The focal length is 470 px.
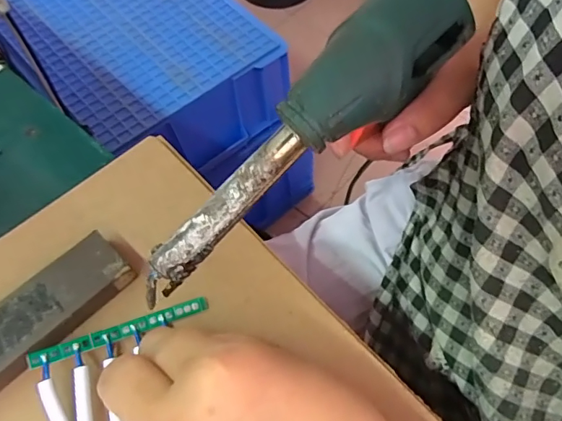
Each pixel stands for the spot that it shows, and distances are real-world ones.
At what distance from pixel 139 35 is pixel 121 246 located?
2.189 ft

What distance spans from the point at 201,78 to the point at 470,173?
585 millimetres

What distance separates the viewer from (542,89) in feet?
0.554

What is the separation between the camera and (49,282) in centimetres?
23.1

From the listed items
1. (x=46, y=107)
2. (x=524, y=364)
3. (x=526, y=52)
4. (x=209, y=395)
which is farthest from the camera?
(x=46, y=107)

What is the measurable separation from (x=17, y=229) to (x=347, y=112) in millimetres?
189

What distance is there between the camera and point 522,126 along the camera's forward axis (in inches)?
7.00

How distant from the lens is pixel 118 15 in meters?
0.844

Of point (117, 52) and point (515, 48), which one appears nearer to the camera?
point (515, 48)

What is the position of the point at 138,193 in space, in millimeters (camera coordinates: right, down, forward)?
(-80, -9, 271)

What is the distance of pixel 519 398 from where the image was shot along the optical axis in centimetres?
22.5

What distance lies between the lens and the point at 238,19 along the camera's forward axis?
827mm

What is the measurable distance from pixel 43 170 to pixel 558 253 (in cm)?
27.5

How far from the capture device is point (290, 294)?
237mm

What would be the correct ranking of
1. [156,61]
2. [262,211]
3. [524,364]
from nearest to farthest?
[524,364], [156,61], [262,211]

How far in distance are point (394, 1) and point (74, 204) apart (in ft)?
0.643

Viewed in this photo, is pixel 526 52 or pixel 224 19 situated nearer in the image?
pixel 526 52

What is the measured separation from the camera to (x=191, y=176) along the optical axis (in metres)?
0.275

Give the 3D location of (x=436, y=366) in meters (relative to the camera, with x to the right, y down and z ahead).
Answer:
(0.101, 0.102, 0.298)

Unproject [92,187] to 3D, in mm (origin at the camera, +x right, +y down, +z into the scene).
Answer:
(-106, -13, 275)

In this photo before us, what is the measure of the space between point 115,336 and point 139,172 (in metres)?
0.096

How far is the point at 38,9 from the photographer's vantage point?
2.832ft

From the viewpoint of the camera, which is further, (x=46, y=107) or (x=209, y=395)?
(x=46, y=107)
